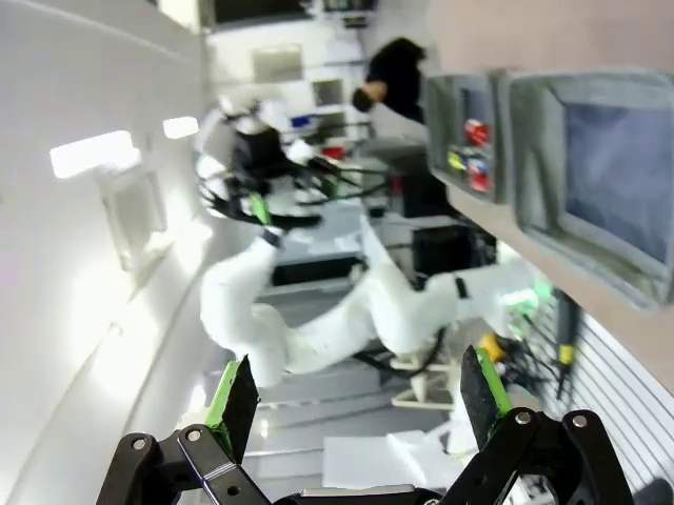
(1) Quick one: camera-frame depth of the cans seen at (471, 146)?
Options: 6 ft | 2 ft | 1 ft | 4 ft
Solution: 2 ft
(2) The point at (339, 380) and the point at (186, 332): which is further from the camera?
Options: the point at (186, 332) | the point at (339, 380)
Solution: the point at (339, 380)
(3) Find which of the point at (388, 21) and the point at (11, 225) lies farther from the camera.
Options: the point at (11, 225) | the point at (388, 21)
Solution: the point at (388, 21)
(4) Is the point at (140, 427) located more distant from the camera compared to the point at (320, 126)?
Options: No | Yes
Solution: No
